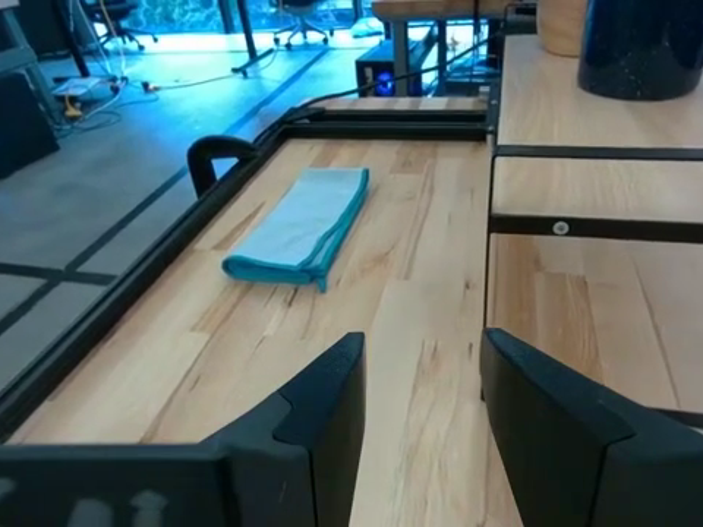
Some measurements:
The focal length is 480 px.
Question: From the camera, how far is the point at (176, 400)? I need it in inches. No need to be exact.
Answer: I'd estimate 14in.

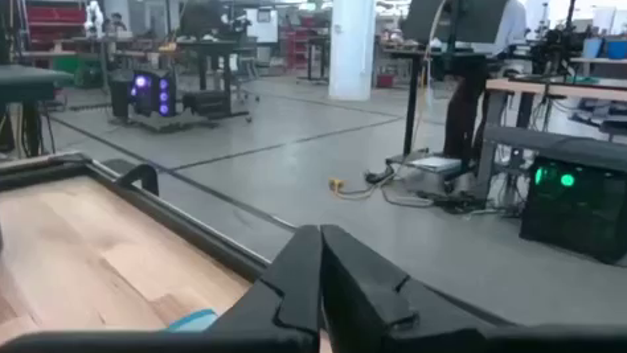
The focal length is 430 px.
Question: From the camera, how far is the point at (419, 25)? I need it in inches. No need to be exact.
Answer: I'd estimate 120in.

